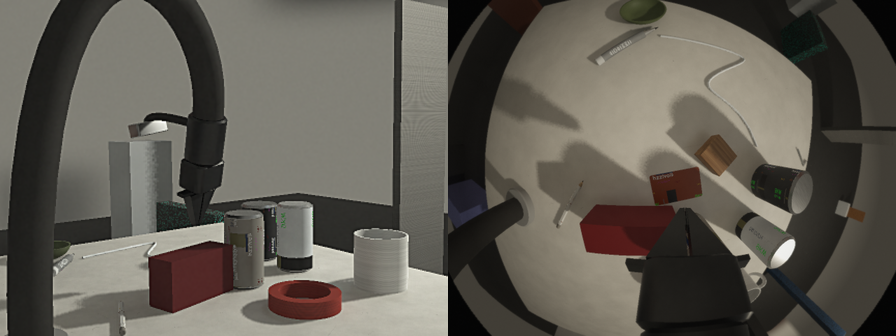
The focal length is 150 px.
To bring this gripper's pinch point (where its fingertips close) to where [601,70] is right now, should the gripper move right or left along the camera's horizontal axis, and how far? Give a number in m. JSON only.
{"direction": "left", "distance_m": 0.139}

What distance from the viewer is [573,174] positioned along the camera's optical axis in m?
0.232

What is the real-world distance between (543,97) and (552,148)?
0.108 m

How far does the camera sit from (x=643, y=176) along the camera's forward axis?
0.821 feet

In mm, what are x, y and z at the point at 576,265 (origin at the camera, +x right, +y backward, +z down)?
(-219, -253, 224)

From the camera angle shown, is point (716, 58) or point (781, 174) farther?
point (716, 58)

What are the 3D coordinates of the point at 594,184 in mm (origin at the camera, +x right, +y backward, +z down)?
(-133, -240, 28)

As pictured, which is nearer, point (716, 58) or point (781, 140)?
point (716, 58)

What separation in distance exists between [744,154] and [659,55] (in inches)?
9.67

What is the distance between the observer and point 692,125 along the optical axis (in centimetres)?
25.1

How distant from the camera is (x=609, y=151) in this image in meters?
0.237

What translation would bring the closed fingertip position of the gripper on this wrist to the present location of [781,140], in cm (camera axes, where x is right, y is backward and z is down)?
(23.3, -12.0, -11.0)

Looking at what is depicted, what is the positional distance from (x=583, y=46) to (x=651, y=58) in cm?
14.8

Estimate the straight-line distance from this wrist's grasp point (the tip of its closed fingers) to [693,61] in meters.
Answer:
0.258

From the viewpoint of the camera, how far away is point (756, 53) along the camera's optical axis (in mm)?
249

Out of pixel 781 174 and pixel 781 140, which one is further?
pixel 781 140

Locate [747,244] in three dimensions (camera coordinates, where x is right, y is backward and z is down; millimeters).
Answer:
(141, -240, 143)

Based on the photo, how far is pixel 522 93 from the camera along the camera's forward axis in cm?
18.7

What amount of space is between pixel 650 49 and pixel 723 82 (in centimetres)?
15.2

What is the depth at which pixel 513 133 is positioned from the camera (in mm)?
196

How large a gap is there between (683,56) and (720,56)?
0.256 feet

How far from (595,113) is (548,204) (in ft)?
0.660

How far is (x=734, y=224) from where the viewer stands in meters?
0.290

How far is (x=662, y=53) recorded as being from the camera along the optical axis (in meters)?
0.225
